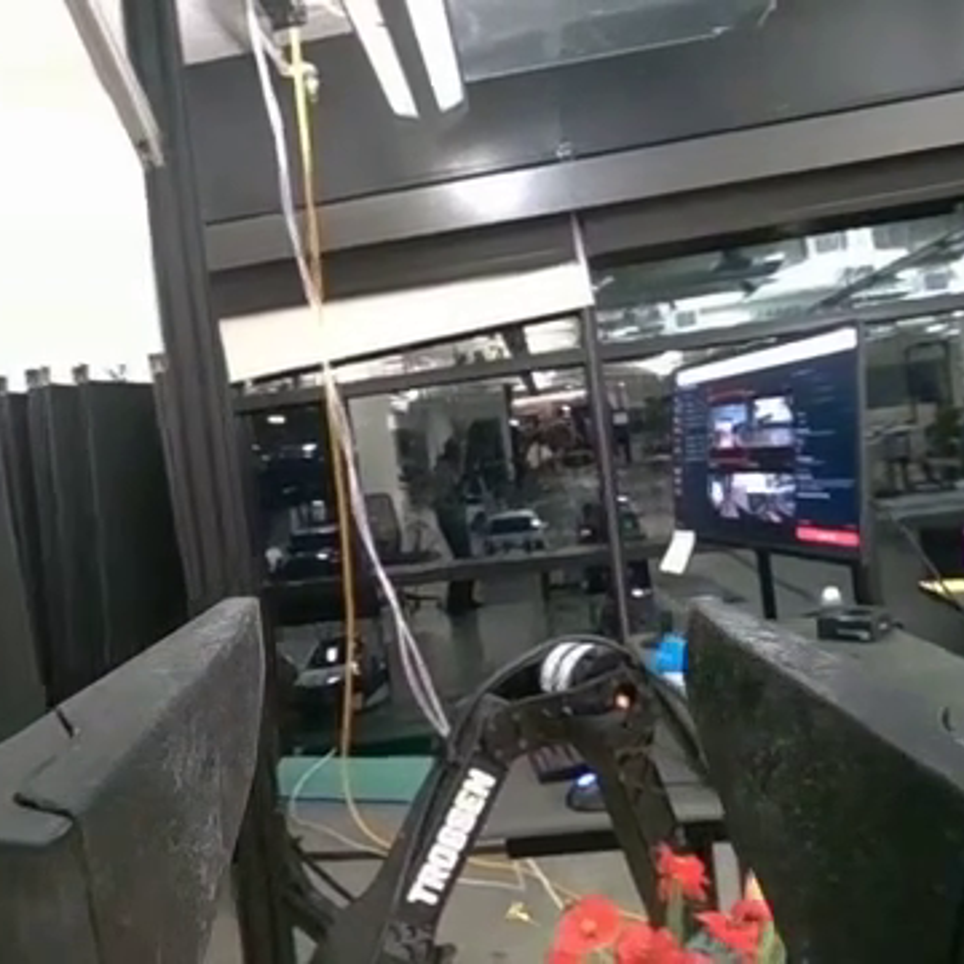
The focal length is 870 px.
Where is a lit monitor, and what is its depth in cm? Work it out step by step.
Location: (769, 443)
Endpoints: (768, 349), (768, 544)
Size in pixels = 544 - 349 = 195 px
True size ≈ 29.2 cm
Depth = focal length * true size / size in pixels = 870 * 29.2 / 195 = 130.3 cm
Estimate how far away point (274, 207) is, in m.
3.534
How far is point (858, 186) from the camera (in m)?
3.185
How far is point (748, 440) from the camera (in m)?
1.349
